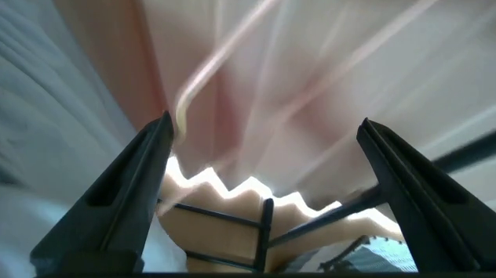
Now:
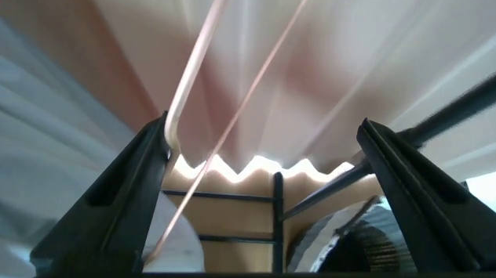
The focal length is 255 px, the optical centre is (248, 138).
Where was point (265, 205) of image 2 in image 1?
[251, 230]
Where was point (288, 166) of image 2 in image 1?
[280, 194]
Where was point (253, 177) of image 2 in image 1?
[244, 198]
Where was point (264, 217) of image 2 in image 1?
[249, 242]
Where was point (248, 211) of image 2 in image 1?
[233, 232]
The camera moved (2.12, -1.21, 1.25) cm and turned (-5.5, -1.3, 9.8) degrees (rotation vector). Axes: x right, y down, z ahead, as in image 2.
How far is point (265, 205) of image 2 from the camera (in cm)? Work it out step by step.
Match in image 1: (251, 230)
Lens distortion: small
Corrected for the turn = (251, 230) rotated by (5.5, 1.3, -9.8) degrees = (270, 201)
Parallax in x = 270 - 265 = 5 px, too small to triangulate
Depth ≈ 97.9 cm
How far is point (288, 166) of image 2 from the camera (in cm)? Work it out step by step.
Match in image 1: (280, 194)
Lens distortion: small
Corrected for the turn = (280, 194) rotated by (5.5, 1.3, -9.8) degrees = (292, 162)
Parallax in x = 292 - 288 = 4 px, too small to triangulate
Depth ≈ 101.2 cm
